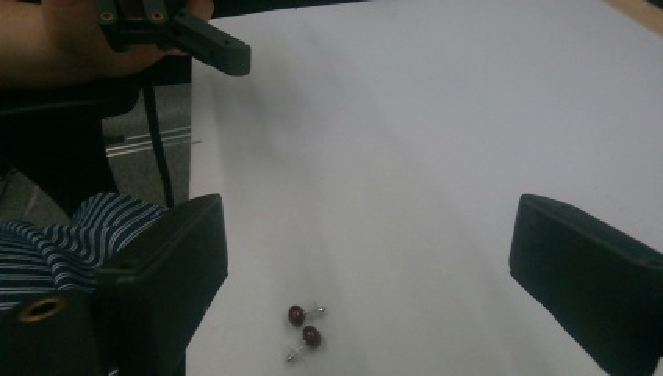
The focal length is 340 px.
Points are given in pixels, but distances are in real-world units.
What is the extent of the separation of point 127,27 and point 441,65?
0.279 metres

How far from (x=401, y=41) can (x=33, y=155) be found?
0.401m

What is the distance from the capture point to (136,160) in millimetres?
1132

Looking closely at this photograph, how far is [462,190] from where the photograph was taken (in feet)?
0.803

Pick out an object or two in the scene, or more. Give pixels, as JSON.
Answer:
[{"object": "striped sleeve", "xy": [55, 243]}]

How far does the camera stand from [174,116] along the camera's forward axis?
130.3 cm

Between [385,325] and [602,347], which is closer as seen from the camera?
[602,347]

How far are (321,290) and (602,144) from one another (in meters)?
0.253

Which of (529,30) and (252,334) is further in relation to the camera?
(529,30)

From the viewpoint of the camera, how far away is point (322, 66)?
0.344m

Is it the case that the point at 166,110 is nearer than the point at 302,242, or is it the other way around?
the point at 302,242

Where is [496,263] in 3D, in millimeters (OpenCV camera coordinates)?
(102, 47, 209)

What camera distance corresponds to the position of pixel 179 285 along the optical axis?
0.225 ft

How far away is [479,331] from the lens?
185 millimetres

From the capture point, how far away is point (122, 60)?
10.63 inches

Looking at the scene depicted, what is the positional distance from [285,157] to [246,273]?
0.098m

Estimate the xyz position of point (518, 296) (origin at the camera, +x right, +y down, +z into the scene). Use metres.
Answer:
(0.109, 0.063, 0.196)

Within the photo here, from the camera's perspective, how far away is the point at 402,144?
0.900 ft
